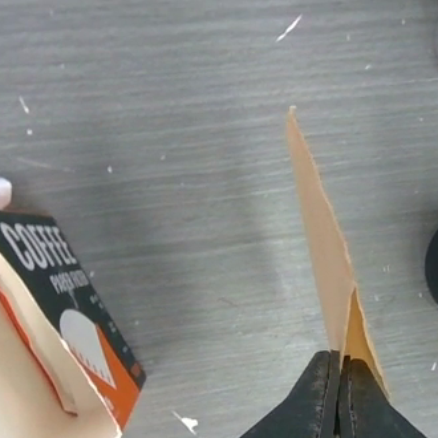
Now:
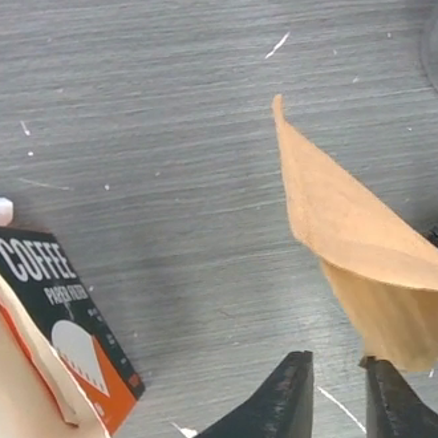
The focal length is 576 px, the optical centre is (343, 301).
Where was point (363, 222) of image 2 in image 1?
moved
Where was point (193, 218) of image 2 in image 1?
[198, 204]
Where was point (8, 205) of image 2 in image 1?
[7, 186]
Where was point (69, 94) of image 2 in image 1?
[71, 71]
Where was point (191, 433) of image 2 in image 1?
[192, 423]
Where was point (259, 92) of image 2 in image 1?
[269, 76]
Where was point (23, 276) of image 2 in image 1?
[29, 264]
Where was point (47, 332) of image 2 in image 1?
[55, 322]
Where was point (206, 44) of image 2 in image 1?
[215, 23]
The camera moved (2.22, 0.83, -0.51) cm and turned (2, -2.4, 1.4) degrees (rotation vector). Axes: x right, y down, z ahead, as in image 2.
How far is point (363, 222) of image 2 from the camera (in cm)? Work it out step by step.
In image 1: it moved, so can't triangulate
Depth ~ 15.0 cm
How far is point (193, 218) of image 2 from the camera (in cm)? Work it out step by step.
In image 1: (198, 204)
Lens distortion: small
Corrected for the turn = (198, 204) rotated by (-2, 2.4, -1.4) degrees = (222, 229)
Shift in x = 222 - 193 = 29 px
Pixels from centre = 222 - 343 = -121 px
Depth = (focal length * move right - pixels from centre * move ahead) / shift = (576 * 2.22 - (-121) * (-0.51)) / 29 = (1278.72 - 61.71) / 29 = 1217.01 / 29 = 42.0 cm
